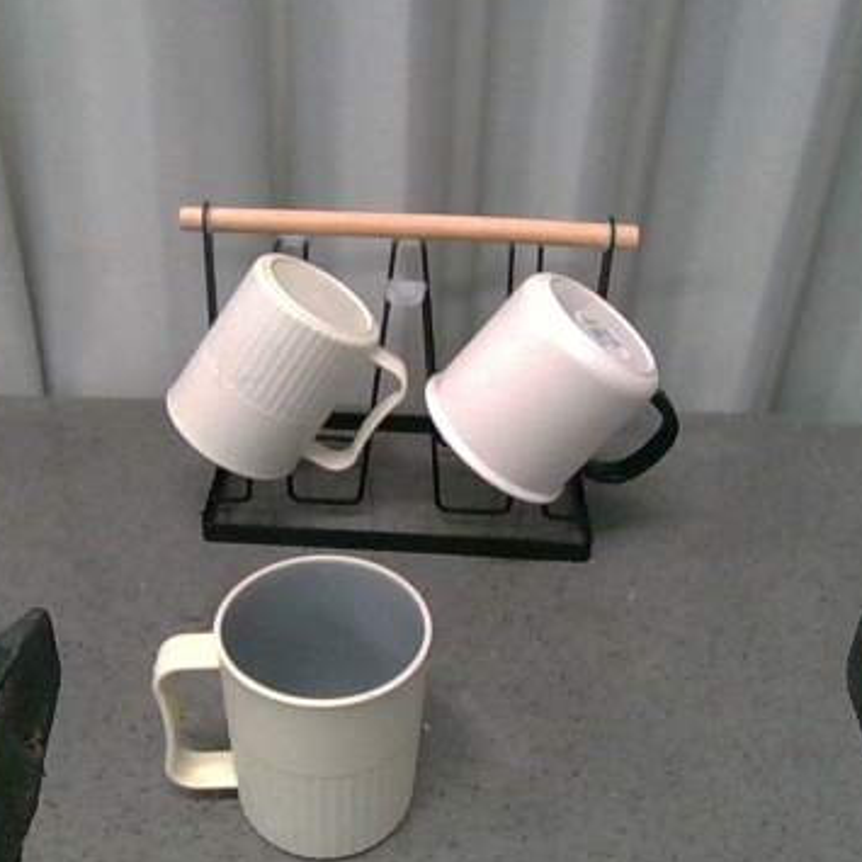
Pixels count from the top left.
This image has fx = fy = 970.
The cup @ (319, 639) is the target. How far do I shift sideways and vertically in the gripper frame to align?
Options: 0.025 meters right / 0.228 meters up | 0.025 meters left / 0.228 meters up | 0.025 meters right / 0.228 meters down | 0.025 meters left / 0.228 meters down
0.025 meters left / 0.228 meters down
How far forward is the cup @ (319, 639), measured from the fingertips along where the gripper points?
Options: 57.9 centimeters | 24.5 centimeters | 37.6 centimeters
24.5 centimeters
